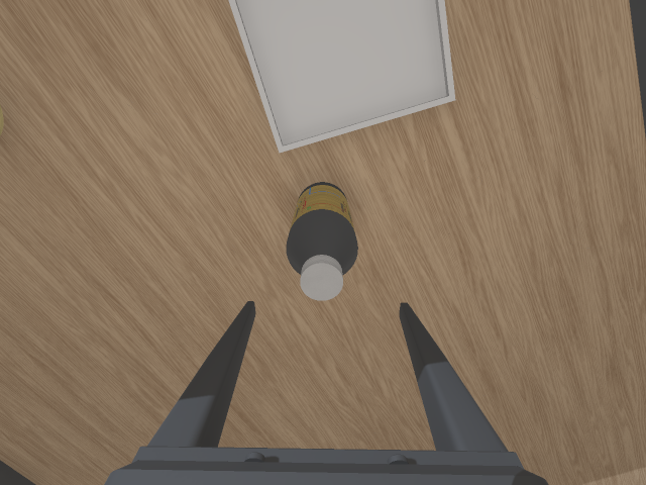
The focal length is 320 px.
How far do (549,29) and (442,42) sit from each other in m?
0.106

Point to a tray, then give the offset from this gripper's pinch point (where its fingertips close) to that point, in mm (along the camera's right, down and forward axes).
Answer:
(344, 63), offset (20, -210, 166)

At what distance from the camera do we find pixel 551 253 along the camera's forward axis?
403 mm

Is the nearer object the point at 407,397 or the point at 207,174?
the point at 207,174

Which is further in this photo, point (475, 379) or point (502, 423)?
point (502, 423)

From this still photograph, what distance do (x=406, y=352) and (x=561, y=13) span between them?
1.403 ft

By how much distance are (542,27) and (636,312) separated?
1.312 feet

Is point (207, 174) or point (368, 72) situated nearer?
point (368, 72)

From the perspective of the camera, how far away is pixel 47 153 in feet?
1.164

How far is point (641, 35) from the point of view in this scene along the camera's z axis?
111.0cm

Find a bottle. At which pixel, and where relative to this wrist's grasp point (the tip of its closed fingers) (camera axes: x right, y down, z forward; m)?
(322, 240), offset (-0.002, -0.032, 0.088)

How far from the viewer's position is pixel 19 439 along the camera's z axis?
54.6 centimetres

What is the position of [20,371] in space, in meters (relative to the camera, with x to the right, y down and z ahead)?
(-0.463, 0.197, 0.484)

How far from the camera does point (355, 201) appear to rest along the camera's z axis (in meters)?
0.376

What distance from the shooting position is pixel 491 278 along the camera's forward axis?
418 mm

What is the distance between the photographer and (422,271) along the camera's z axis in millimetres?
414

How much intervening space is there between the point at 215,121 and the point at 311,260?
215mm

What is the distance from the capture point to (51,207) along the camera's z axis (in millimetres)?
380

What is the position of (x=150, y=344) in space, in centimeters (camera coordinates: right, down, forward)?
(-25.2, 14.8, 46.3)
